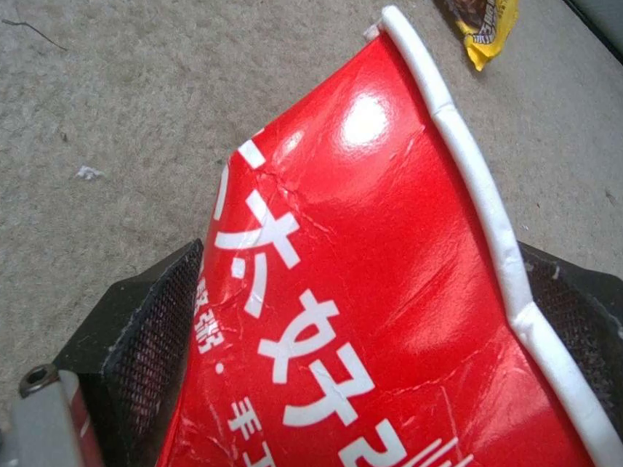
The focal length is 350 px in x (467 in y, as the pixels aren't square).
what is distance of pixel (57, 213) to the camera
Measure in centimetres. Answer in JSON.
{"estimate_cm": 12.9}

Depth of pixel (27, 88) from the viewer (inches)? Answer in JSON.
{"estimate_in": 5.5}

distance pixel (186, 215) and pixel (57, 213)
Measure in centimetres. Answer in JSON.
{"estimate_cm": 4.5}

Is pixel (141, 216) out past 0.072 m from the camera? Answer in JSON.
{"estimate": true}

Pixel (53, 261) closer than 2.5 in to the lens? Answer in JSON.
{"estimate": false}

